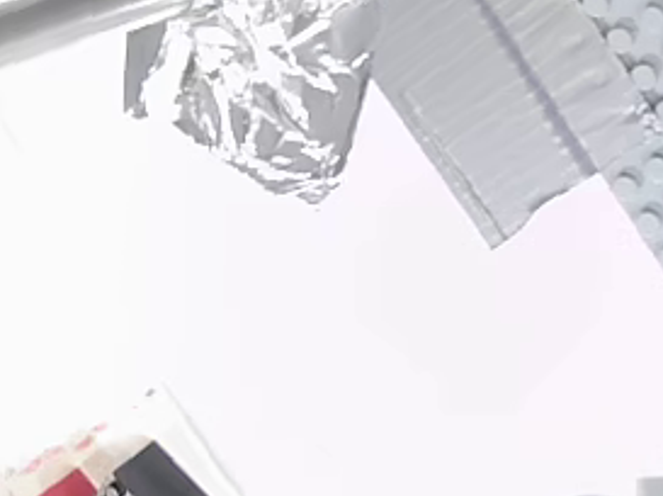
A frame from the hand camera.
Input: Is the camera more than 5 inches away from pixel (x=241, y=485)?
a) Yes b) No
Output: a) Yes
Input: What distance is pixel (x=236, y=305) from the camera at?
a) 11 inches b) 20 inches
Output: a) 11 inches
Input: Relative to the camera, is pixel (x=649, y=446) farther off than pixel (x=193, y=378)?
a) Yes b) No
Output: b) No
